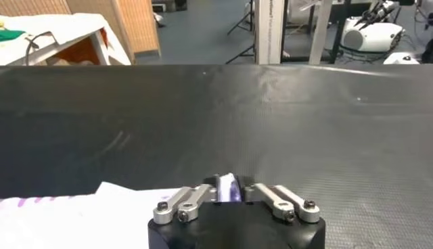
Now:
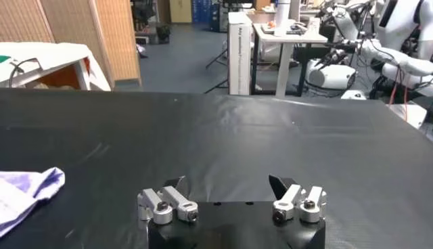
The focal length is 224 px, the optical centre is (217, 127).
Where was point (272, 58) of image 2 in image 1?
[301, 19]
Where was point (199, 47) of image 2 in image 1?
[220, 12]
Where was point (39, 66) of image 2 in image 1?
[54, 40]
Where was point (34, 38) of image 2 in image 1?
[51, 11]
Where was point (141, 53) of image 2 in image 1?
[159, 21]
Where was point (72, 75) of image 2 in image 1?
[90, 49]
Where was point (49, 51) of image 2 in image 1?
[64, 23]
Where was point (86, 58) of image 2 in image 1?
[103, 29]
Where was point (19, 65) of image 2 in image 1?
[34, 41]
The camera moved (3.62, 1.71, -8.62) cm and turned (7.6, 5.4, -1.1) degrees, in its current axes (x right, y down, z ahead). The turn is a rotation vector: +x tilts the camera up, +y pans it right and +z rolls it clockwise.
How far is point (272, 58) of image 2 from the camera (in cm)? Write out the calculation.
In image 1: (301, 19)
Lens distortion: small
With the camera's turn undone = (301, 19) rotated by (-7.6, -5.4, 1.1) degrees = (276, 57)
Shift in x = 276 − 272 = 4 px, too small to triangulate
Depth ≈ 329.7 cm
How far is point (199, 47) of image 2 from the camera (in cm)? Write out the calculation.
In image 1: (220, 12)
Lens distortion: small
With the camera's turn undone = (220, 12) rotated by (-7.6, -5.4, 1.1) degrees = (201, 47)
Shift in x = 201 − 199 = 2 px, too small to triangulate
Depth ≈ 442.1 cm
